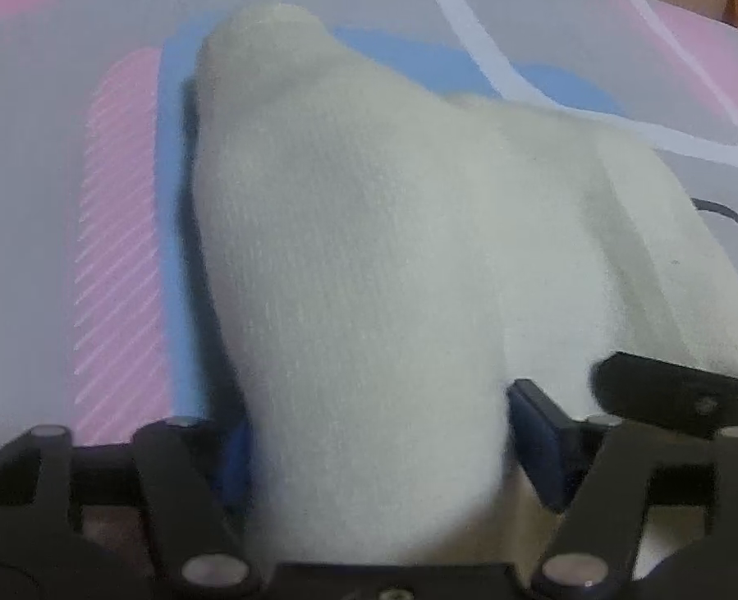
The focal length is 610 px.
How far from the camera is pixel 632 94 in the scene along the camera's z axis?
347 mm

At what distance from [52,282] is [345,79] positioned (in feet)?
0.324

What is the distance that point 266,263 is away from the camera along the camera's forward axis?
133 millimetres

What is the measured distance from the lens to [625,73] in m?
0.362

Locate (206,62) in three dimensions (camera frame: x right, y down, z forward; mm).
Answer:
(-55, -78, 186)

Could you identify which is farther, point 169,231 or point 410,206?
point 169,231

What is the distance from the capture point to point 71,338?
14.4 cm

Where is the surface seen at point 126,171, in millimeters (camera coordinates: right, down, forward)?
(-78, -39, 180)

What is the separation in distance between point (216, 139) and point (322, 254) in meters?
0.052

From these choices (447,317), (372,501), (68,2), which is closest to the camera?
(372,501)

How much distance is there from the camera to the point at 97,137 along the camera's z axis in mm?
184

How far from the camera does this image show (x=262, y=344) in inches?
4.99

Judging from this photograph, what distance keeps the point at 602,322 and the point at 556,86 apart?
19.0cm

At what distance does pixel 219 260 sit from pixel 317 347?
0.036 m

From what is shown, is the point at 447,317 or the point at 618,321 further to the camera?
the point at 618,321

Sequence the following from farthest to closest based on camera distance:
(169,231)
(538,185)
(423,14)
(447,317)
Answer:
(423,14) → (538,185) → (169,231) → (447,317)

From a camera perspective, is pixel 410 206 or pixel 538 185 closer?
pixel 410 206

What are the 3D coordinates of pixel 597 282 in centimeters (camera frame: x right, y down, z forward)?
(7.2, -0.5, 18.5)

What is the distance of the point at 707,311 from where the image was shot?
17.5 centimetres

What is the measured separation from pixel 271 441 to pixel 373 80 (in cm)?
10.5

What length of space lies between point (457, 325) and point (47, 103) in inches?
6.31

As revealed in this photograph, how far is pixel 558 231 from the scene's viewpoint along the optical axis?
191 mm

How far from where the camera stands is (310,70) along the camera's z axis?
0.165m
